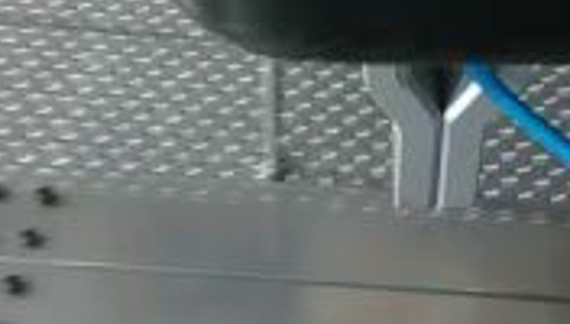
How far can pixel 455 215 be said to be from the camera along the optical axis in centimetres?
56.8

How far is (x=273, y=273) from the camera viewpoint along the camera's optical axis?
1.791ft

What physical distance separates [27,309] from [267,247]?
5.13 inches

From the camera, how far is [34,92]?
63.8 cm

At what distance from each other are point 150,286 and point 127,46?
0.191 meters

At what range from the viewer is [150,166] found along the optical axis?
23.50 inches

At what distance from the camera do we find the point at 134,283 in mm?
543

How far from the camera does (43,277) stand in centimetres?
54.8

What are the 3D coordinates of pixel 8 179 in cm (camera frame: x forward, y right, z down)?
(59.2, -16.1, 1.0)

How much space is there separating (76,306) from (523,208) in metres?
0.257

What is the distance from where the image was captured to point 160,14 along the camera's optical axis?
68.4cm

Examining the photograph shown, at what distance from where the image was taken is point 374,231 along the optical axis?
0.563m

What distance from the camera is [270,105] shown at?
0.550 m

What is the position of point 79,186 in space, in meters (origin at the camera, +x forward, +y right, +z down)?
(0.588, -0.120, 0.014)

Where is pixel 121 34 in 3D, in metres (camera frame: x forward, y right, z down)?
(0.674, -0.110, -0.087)

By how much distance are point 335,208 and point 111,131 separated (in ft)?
0.490

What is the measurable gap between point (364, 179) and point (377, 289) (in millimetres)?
78
